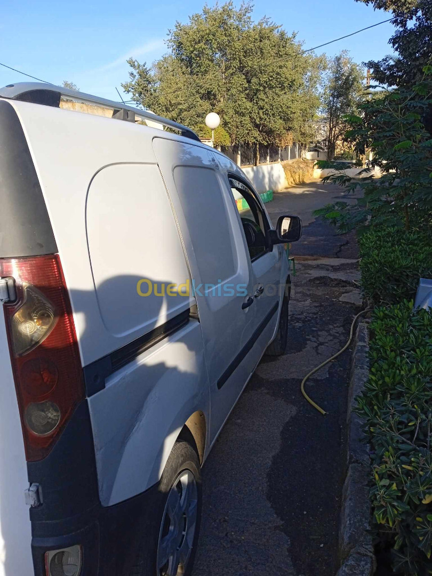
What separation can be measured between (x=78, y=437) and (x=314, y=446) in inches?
94.0

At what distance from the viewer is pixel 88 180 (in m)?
1.52

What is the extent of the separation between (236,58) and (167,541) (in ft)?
88.6

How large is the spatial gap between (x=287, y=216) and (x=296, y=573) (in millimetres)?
2617

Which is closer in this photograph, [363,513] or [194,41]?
[363,513]

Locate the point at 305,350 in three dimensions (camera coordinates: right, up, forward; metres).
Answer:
(1.03, -0.71, 5.02)

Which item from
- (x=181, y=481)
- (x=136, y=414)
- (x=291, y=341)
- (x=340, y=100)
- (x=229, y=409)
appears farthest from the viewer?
(x=340, y=100)

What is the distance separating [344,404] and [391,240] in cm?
241

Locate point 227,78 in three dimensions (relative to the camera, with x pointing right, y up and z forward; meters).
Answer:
(0.66, 12.09, 25.34)

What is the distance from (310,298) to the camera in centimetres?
687

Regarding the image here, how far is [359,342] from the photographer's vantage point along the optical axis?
4438 millimetres

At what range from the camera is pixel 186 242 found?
7.02ft

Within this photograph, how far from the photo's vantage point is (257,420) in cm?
369

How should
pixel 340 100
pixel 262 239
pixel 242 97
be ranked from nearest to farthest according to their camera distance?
pixel 262 239 < pixel 242 97 < pixel 340 100

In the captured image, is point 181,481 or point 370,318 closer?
point 181,481

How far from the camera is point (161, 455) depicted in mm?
1726

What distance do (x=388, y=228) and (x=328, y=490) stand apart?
4040 mm

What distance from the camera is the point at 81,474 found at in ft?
4.50

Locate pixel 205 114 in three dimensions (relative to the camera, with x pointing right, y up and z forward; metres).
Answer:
(-0.59, 9.76, 24.73)

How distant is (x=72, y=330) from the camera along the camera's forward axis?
1.36m

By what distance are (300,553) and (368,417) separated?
34.0 inches

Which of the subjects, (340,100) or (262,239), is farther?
(340,100)

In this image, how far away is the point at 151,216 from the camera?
1.86m
